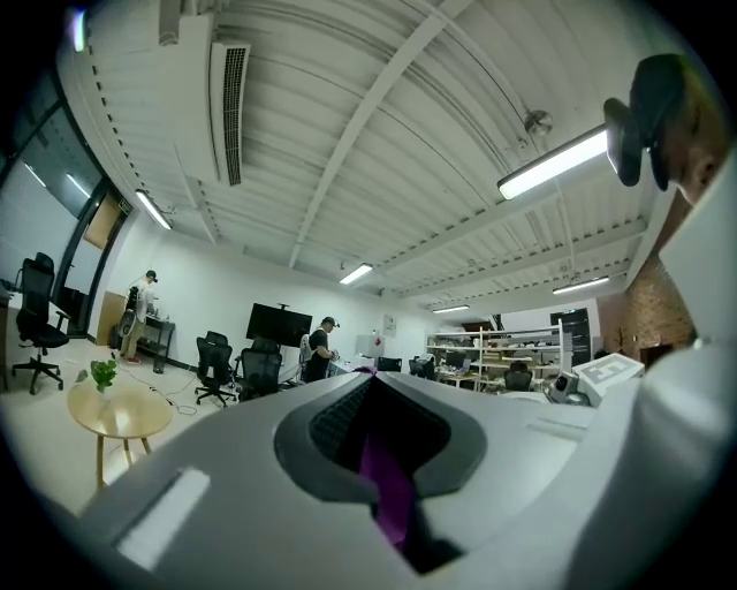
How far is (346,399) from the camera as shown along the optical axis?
0.264 ft

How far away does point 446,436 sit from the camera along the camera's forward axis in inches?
2.02

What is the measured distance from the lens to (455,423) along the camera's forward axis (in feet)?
0.170

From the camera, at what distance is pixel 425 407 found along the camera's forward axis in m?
0.065

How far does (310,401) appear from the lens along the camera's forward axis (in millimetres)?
69

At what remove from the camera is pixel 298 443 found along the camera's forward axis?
0.044 meters

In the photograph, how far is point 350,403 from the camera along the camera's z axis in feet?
0.276

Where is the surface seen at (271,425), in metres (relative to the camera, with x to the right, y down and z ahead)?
(-0.036, 0.052, 0.049)

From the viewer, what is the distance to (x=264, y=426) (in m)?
0.048

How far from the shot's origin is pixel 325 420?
0.214 feet
